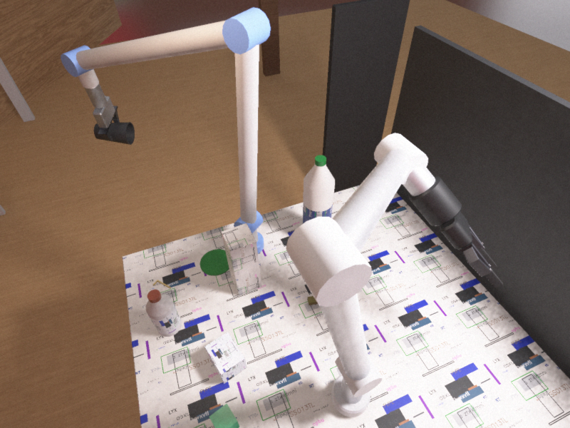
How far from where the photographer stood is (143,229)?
229.0 cm

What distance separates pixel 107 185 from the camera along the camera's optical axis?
2591mm

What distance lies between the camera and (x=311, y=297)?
39.58 inches

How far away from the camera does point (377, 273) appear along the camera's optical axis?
107.1cm

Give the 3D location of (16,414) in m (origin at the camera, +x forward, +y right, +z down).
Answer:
(1.554, -1.157, 0.863)

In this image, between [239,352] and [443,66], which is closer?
[239,352]

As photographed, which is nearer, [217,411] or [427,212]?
[427,212]

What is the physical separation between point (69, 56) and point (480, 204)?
1.136 m

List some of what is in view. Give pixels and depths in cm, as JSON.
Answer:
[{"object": "bottle", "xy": [163, 313], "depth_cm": 87.3}, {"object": "cup", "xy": [118, 133], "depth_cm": 115.9}, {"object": "box", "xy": [226, 357], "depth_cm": 84.9}]

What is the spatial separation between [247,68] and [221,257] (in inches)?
23.97

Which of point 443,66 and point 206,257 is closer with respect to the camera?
point 443,66

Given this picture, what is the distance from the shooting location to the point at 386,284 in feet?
3.421

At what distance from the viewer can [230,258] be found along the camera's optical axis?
92.3 centimetres

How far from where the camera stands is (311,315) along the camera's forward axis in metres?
0.980

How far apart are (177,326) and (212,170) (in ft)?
6.150

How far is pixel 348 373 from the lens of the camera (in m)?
0.665

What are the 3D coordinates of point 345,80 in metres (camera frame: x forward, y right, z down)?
(1.846, 0.311, -0.683)

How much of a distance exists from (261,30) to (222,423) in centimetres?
78.3
